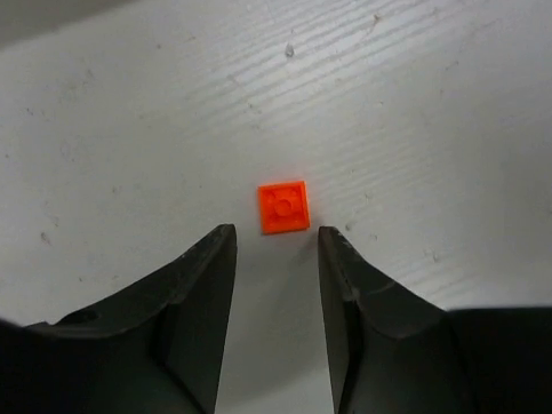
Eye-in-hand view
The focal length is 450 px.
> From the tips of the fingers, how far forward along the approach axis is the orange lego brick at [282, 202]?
1.2 centimetres
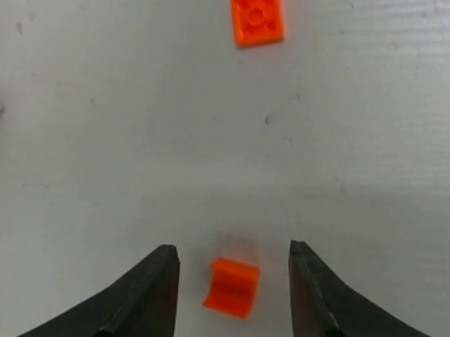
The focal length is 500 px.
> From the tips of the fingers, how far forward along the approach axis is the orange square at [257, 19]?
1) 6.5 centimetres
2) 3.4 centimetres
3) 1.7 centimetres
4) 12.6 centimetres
1
